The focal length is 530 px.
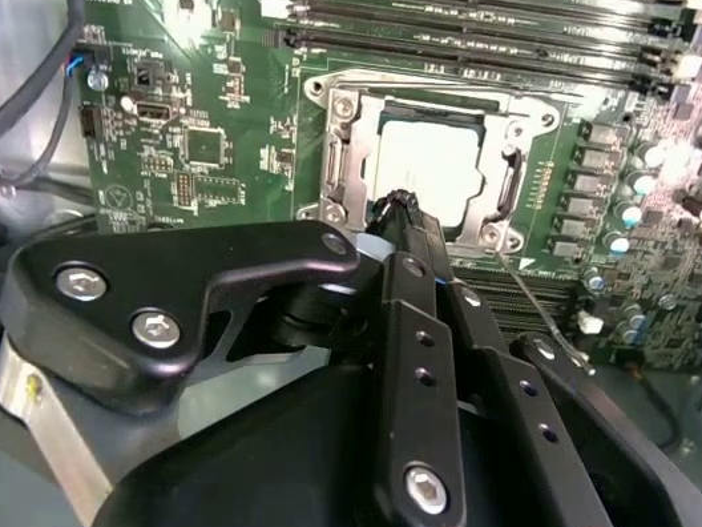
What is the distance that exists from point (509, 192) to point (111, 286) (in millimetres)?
182

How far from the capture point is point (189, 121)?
0.22m

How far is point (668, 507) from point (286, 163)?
0.18m

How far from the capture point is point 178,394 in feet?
0.25

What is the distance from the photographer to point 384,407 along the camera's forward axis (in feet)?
0.24

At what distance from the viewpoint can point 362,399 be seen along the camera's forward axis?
8.6 centimetres

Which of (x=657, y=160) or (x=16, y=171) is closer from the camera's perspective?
(x=657, y=160)

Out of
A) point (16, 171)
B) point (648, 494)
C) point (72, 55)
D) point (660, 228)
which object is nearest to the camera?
point (648, 494)

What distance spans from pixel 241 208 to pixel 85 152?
78 millimetres

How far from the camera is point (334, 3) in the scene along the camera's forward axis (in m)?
0.19

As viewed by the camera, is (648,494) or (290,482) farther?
(648,494)

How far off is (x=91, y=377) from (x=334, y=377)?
3.6 cm

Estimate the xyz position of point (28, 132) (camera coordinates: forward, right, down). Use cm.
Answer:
(24.4, -14.7, -6.0)

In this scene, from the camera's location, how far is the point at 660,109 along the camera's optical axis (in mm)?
208

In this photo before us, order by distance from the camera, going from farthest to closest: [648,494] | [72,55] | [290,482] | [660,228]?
[660,228] → [72,55] → [648,494] → [290,482]

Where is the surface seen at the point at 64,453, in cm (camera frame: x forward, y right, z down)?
(7.2, -3.9, 2.6)

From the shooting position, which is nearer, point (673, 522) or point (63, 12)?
point (673, 522)

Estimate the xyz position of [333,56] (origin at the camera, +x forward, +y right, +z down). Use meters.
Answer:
(0.206, -0.007, -0.081)

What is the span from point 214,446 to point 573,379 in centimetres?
7.9

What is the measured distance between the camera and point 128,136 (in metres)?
0.23

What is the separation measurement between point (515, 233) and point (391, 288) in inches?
5.68

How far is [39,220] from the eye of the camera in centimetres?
26.8

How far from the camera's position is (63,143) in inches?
9.66
